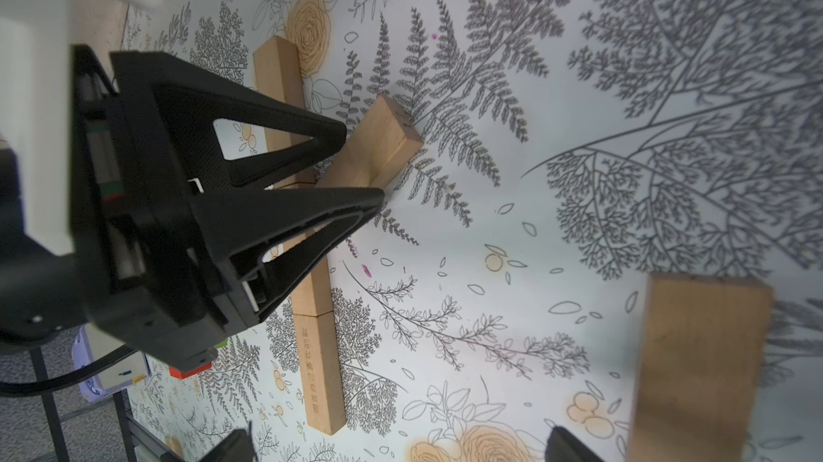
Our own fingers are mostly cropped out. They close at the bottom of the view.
Prompt: What's the z-distance of the marked tan block @ (707, 316) from the camera?
[1] 4cm
[2] 9cm
[3] 6cm
[4] 2cm
Response: 2

Prompt: need the TCP aimed at the marked tan block @ (707, 316), camera frame up or down?
[1] down
[2] up
Response: 2

